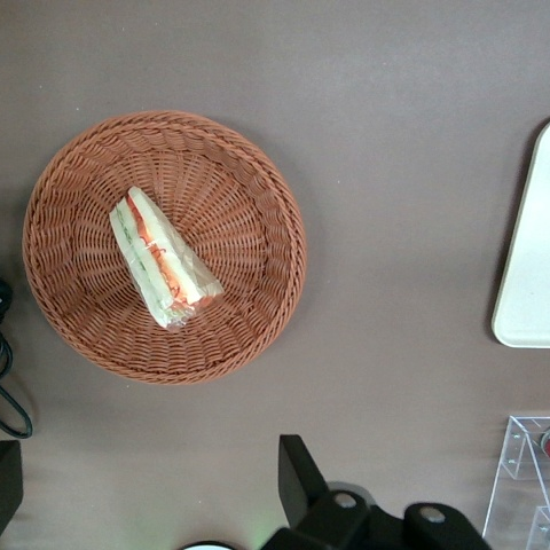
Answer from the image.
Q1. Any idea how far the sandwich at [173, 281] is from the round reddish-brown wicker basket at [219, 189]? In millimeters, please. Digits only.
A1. 126

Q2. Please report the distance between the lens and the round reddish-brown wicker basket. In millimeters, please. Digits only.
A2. 472

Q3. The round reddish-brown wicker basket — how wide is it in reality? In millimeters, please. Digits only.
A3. 289

